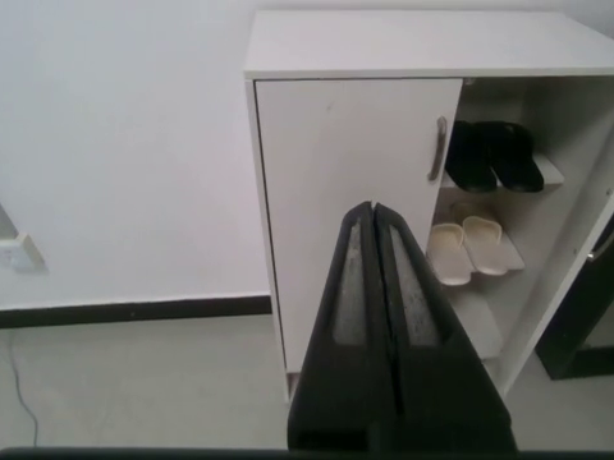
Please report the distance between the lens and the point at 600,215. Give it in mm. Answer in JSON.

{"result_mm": 637}

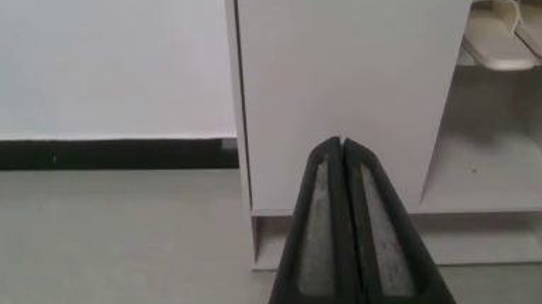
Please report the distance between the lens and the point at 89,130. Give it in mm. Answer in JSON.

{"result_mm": 962}

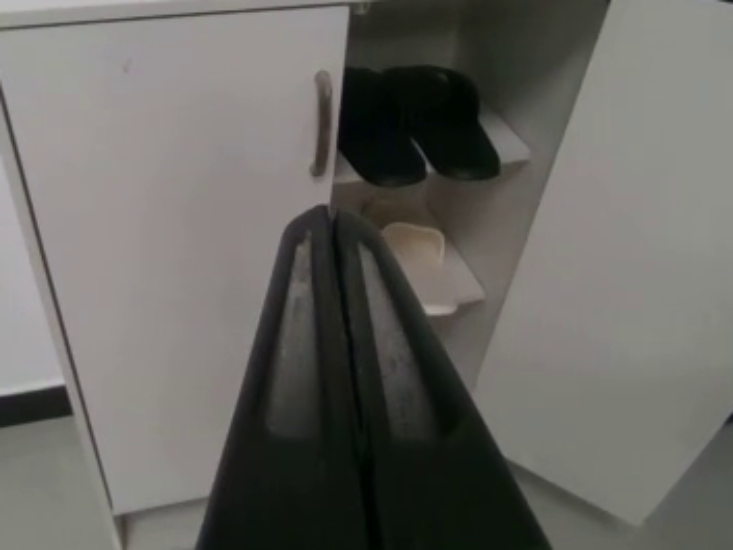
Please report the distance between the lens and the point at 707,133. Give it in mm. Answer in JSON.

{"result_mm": 638}

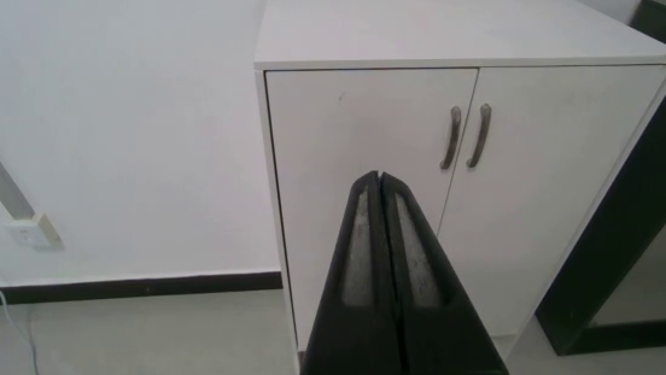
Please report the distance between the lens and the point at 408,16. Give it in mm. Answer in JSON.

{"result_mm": 596}

